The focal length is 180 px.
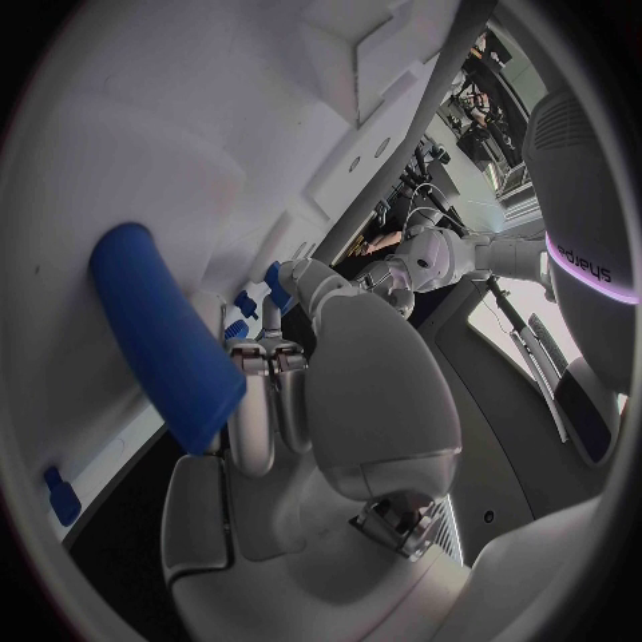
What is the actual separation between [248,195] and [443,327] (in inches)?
120.93

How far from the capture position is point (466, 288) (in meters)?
2.263

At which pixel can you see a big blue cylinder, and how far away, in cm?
[159, 333], 2.4 cm

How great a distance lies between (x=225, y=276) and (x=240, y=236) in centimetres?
2.5

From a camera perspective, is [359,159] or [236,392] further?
[359,159]

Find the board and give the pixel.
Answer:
[201, 122]

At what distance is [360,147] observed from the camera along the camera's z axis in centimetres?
10.6

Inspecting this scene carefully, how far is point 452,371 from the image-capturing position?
1944 millimetres

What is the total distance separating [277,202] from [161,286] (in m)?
0.087

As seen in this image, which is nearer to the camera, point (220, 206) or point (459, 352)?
point (220, 206)

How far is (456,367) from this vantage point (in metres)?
1.907

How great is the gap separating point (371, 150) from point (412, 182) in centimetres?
75.5

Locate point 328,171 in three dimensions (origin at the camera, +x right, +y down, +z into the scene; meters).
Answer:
(0.009, -0.081, 0.107)

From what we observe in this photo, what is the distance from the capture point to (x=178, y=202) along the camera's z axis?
3.3cm

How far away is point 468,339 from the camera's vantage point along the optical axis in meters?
1.881

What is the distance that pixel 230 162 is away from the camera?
0.042 metres

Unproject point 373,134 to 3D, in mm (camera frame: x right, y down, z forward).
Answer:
(44, -112, 104)

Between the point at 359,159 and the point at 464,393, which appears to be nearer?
the point at 359,159

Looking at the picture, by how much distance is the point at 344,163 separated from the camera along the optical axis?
0.357 ft
